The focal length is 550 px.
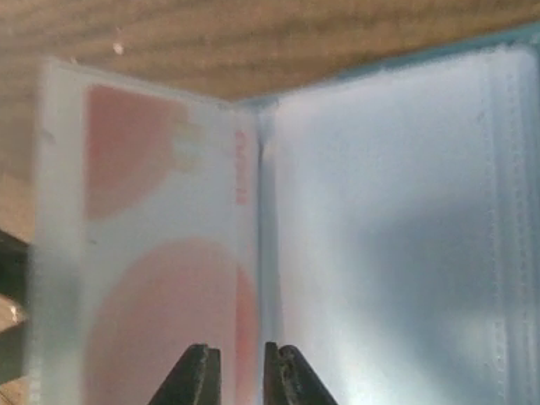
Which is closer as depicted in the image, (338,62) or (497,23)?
(497,23)

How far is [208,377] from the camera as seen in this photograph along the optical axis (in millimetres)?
82

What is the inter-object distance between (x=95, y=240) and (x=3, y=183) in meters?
0.185

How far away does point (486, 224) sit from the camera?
4.10 inches

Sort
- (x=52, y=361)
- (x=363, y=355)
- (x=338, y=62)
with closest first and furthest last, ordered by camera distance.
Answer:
(x=52, y=361) < (x=363, y=355) < (x=338, y=62)

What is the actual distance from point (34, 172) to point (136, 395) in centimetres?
16.3

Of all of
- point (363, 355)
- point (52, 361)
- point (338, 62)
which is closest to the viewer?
point (52, 361)

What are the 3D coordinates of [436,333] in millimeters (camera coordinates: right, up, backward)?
(32, -25, -109)

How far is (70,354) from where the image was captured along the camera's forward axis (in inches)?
3.90

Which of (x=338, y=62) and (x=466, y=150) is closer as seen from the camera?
(x=466, y=150)

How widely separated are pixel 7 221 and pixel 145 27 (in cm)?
12.5

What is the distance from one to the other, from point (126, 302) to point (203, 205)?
2.7 centimetres

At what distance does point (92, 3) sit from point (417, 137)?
160mm

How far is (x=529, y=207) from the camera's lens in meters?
0.100

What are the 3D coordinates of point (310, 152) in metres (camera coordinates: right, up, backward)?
(0.009, 0.011, -0.126)

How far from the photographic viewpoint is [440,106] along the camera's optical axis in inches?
4.31

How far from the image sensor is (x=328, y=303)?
12.2cm

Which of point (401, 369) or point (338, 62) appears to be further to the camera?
point (338, 62)

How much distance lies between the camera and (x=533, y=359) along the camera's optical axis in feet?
0.331

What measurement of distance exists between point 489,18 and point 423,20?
0.048 feet

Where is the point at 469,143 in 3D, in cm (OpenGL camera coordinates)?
(3.8, 1.1, -10.6)

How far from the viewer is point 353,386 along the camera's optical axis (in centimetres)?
11.9

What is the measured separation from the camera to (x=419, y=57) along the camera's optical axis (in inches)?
4.93
